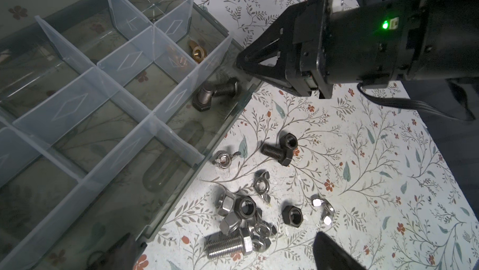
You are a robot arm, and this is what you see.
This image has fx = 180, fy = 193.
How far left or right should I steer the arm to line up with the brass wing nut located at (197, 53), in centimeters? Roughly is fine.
4 cm to the left, more or less.
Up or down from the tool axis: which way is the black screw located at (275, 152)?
You'd move down.
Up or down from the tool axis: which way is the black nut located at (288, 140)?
Move the gripper down.
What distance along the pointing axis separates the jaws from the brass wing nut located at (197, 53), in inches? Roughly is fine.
9 in forward.
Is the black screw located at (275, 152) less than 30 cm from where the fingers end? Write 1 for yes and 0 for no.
1
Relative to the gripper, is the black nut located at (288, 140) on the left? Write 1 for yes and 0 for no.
0
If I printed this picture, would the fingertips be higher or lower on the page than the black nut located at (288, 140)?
In the picture, the fingertips appear lower than the black nut located at (288, 140).
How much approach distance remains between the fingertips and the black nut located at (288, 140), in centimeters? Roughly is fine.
About 18 cm along the axis.
